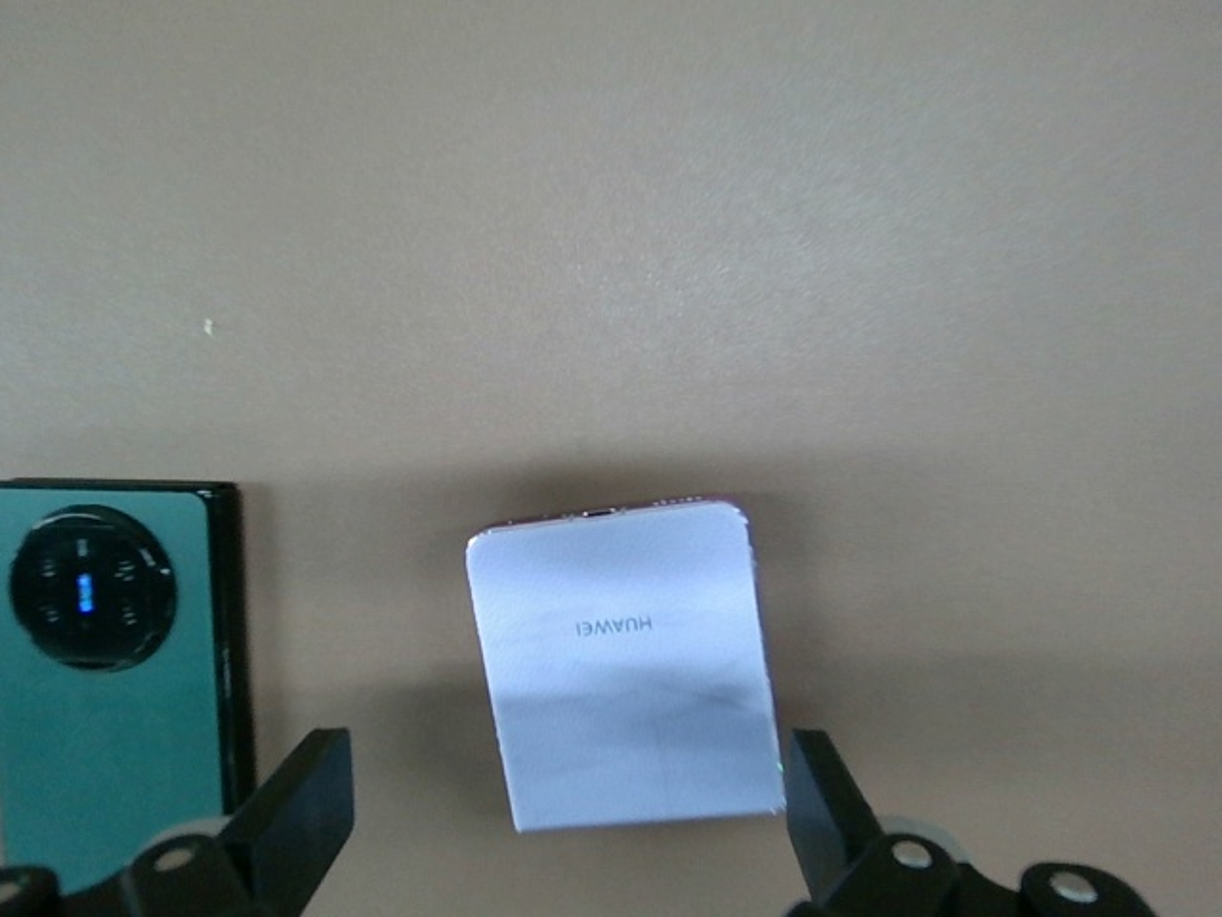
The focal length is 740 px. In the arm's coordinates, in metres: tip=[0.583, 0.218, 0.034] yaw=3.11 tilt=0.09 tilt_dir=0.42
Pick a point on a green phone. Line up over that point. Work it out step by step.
Green phone: pixel (125, 686)
Spot straight below the gripper: (585, 692)
Gap right in the picture ≈ -0.130 m
Gap up in the picture ≈ -0.002 m
Picture right, in the arm's axes = (cos(yaw), sin(yaw)) = (cos(3.11), sin(3.11)) = (-1.000, 0.032)
Picture up, in the arm's axes = (-sin(yaw), cos(yaw)) = (-0.032, -1.000)
Move = gap right · picture right + gap up · picture up = -0.130 · (-1.000, 0.032) + (-0.002) · (-0.032, -1.000) = (0.130, -0.002) m
New position = tip + move = (0.583, 0.218) + (0.130, -0.002) = (0.713, 0.216) m
Distance to move = √(0.130² + (-0.002)²) = 0.130 m
Lined up to begin with (within 0.02 m)? 0.130 ≥ 0.02, so no
